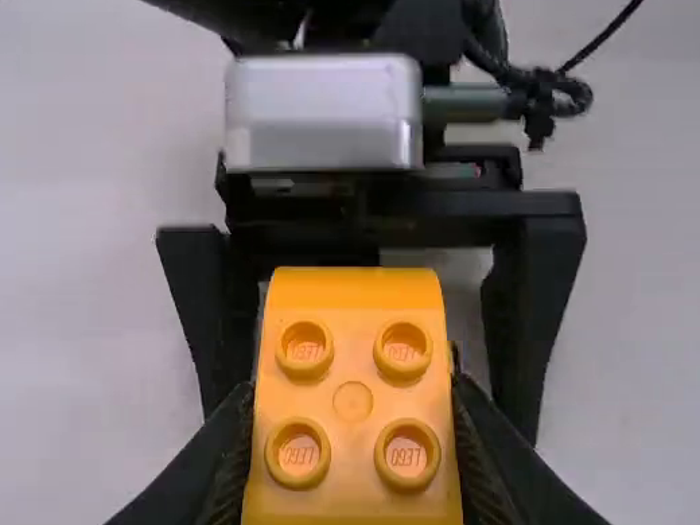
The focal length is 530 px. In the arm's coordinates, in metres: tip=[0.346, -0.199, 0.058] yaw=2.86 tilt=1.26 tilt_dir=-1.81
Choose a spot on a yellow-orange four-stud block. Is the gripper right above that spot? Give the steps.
Yellow-orange four-stud block: pixel (353, 481)
Where the gripper would land: (353, 407)
Gap right in the image ~ 0.002 m
Gap up in the image ~ -0.016 m
Image right, in the arm's axes = (cos(yaw), sin(yaw)) = (cos(2.86), sin(2.86)) = (-0.961, 0.278)
Image up, in the arm's axes = (-sin(yaw), cos(yaw)) = (-0.278, -0.961)
Move = gap right * image right + gap up * image up = 0.002 * (-0.961, 0.278) + (-0.016) * (-0.278, -0.961) = (0.003, 0.016) m
Goal = tip + move = (0.346, -0.199) + (0.003, 0.016) = (0.349, -0.183) m
Distance to move = sqrt(0.003**2 + 0.016**2) = 0.016 m
Lined up (within 0.02 m)? 0.016 < 0.02, so yes
